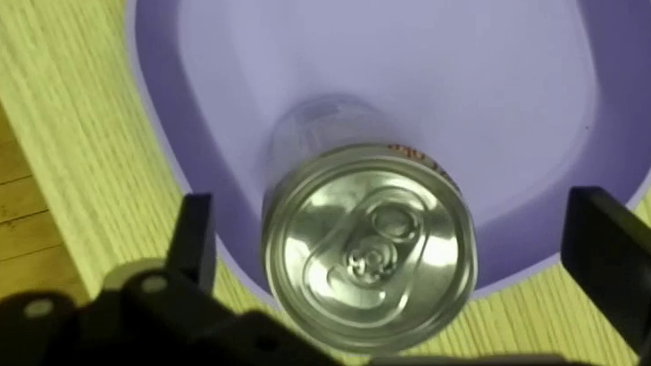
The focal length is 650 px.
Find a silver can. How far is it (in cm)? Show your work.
Pixel: (366, 220)
Endpoints: (264, 221), (473, 230)
Span in the image = sqrt((473 - 264)^2 + (230 - 221)^2) = 209 px
Physical span: about 5.3 cm
Distance = focal length * physical span / span in the image = 650 * 5.3 / 209 = 16.5 cm
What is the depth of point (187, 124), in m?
0.263
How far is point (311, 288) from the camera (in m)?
0.168
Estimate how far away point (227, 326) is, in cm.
9.7
